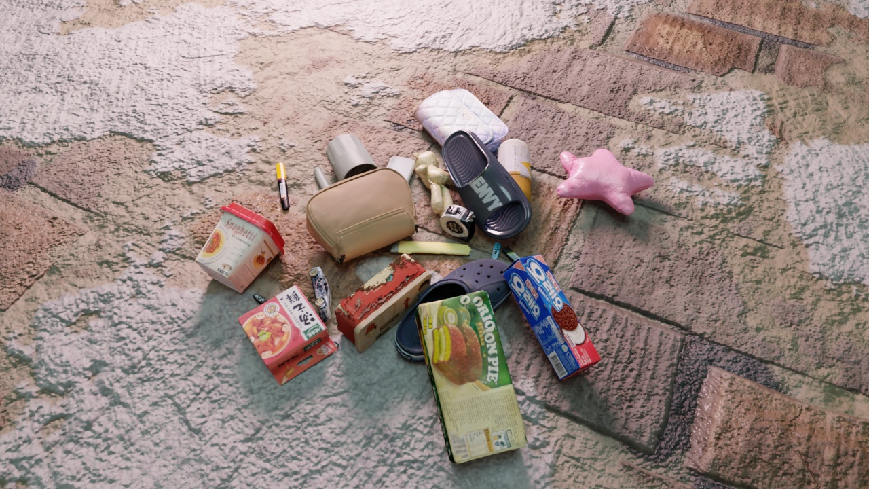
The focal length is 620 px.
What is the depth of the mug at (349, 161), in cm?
126.6
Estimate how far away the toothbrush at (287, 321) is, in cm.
107.8
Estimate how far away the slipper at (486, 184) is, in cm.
119.2
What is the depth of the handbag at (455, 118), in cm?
134.4
